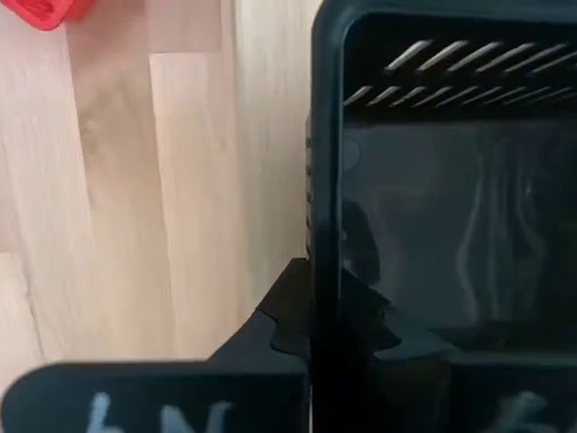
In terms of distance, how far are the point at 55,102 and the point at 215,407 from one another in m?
0.26

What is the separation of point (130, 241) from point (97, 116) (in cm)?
8.5

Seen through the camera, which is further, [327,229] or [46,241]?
[46,241]

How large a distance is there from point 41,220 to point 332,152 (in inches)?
9.56

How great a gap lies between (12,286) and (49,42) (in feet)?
0.53

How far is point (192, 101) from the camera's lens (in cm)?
25.5

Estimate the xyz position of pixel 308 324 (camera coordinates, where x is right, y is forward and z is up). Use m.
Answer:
(0.004, 0.074, -0.020)

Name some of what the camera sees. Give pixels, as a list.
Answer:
- black basket (476, 168)

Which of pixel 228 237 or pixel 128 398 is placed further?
pixel 228 237

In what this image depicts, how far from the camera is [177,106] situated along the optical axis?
253 mm

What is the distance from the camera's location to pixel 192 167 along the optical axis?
26.4 centimetres

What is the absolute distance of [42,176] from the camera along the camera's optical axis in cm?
24.2

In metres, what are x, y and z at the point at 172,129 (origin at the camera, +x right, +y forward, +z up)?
(-0.077, 0.255, 0.058)

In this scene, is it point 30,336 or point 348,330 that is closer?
point 348,330

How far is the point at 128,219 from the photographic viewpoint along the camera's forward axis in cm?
26.1

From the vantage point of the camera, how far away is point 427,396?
0.04 metres

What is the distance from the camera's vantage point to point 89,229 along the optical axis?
25.6 centimetres

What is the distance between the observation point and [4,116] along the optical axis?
0.754 ft
